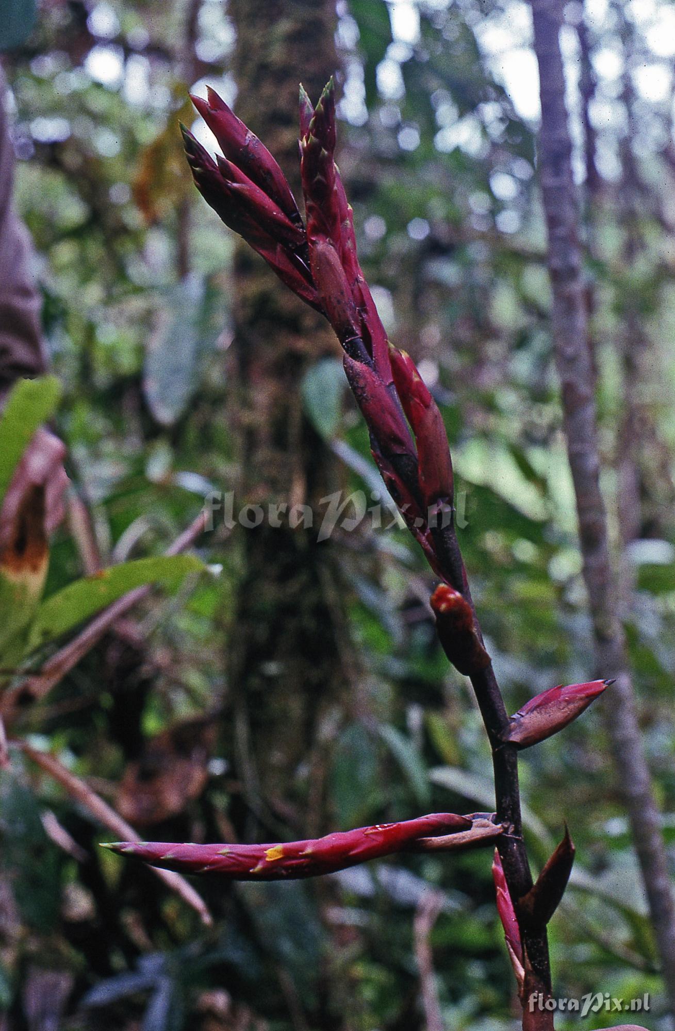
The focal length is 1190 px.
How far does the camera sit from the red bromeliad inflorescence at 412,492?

20.4 inches

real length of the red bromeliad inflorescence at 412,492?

16.5 inches

